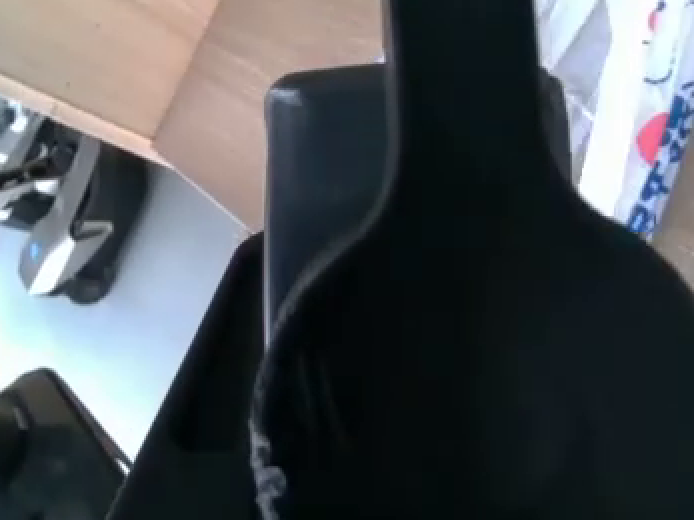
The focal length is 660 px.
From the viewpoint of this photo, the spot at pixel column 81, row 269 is 72.4 in away.
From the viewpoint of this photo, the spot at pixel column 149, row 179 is 77.3 in away.
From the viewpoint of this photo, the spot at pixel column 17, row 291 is 90.0 in away.
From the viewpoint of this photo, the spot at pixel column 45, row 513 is 19.8 in away.
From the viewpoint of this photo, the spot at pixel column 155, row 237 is 73.8 in away.
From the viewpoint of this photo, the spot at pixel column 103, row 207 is 71.0 in away.
